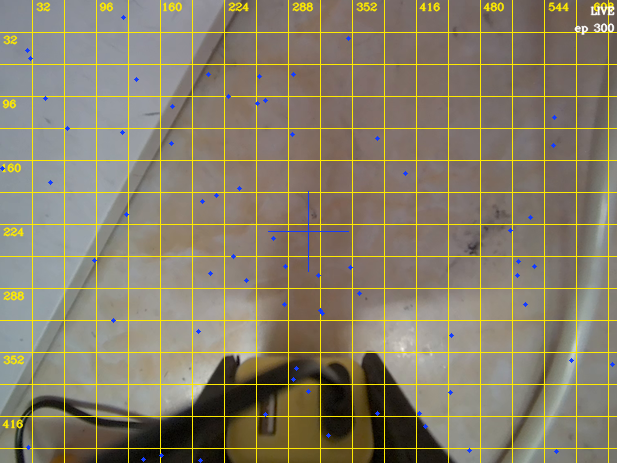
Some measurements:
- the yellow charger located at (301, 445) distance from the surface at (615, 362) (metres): 0.14
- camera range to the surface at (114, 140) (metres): 0.10
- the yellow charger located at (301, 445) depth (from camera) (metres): 0.07
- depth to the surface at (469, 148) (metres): 0.11
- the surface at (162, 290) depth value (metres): 0.12
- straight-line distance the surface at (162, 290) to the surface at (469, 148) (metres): 0.14
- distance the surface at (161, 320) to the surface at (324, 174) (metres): 0.10
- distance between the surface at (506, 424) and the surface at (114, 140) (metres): 0.20
